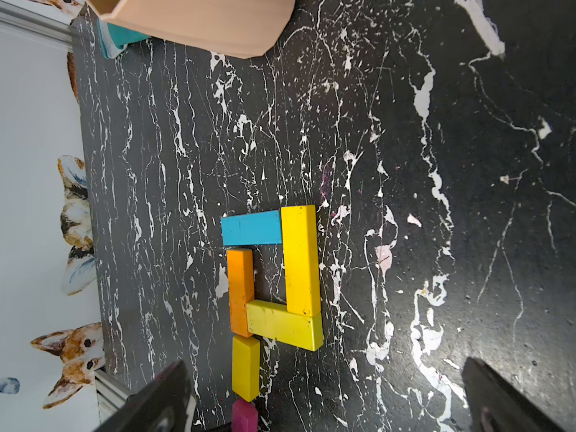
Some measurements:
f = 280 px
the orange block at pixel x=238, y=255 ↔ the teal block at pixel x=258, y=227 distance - 4.4 cm
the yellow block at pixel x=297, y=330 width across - 3.1 cm
